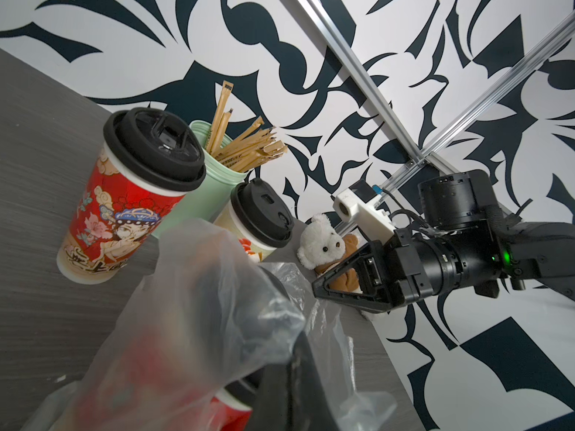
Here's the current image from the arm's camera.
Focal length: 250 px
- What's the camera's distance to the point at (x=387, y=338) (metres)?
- 0.768 m.
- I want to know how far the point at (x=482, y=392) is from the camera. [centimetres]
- 58.8 cm.
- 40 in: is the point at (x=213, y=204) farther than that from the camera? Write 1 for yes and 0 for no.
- 0
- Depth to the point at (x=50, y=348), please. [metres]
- 0.218 m.
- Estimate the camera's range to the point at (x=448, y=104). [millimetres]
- 760 mm.
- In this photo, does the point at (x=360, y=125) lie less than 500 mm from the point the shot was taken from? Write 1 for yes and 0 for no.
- 0
